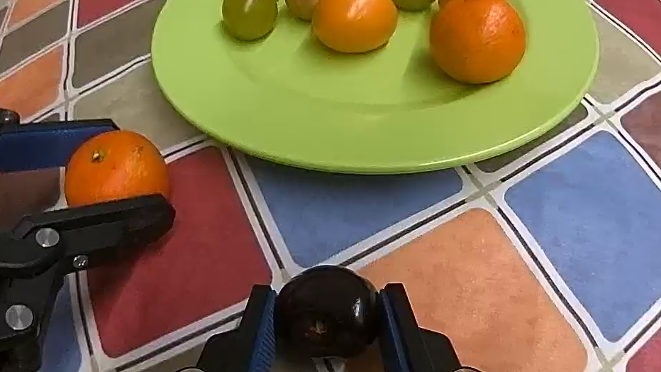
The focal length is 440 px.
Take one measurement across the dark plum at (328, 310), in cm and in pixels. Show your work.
Physical span: about 2.5 cm
Endpoints: (328, 265), (328, 358)
Apparent span = 358 - 265 = 93 px
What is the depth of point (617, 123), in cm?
16.3
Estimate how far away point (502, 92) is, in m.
0.158
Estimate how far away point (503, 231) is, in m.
0.141
